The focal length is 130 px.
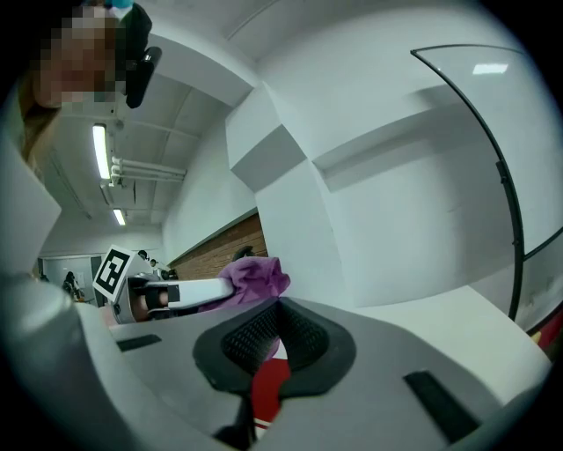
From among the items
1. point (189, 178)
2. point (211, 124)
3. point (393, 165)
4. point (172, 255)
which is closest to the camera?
point (393, 165)

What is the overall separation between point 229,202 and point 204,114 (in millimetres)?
1518

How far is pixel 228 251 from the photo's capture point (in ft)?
4.465

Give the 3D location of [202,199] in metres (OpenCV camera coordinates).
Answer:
(-0.953, -0.353, 1.453)

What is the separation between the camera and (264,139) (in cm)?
56.4

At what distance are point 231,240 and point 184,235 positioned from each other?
1295 millimetres

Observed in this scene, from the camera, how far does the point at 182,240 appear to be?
2.031 meters

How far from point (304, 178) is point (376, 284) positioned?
64.2 centimetres

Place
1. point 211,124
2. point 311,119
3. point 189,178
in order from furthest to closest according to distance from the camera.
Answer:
point 189,178, point 211,124, point 311,119

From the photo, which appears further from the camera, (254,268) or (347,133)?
(347,133)

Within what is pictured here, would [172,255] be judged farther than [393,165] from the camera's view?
Yes

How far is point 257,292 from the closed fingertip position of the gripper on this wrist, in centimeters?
5.6

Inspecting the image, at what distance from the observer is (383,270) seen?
1.791 feet

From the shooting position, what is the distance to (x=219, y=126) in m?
1.277

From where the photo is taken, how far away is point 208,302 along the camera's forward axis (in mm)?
131

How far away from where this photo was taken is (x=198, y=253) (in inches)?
73.93

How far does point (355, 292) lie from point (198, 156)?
93.31 inches

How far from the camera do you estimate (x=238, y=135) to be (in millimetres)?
683

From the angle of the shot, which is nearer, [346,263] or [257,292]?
[257,292]

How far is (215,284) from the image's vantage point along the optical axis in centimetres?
14.2

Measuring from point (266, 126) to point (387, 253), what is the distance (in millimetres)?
847

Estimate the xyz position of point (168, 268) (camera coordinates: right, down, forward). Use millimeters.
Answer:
(-3698, 1292, 3483)

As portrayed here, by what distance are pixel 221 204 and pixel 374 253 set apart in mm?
1245

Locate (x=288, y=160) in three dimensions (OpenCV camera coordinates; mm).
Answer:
(37, -342, 625)

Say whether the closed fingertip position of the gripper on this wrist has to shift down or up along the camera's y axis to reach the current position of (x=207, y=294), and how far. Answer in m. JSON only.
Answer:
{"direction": "down", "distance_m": 0.023}

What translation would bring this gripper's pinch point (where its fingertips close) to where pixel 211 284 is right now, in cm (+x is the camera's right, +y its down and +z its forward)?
(-7.6, 1.2, 3.4)

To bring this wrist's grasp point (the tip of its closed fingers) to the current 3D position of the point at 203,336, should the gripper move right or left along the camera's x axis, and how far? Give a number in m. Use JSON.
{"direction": "left", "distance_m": 0.028}
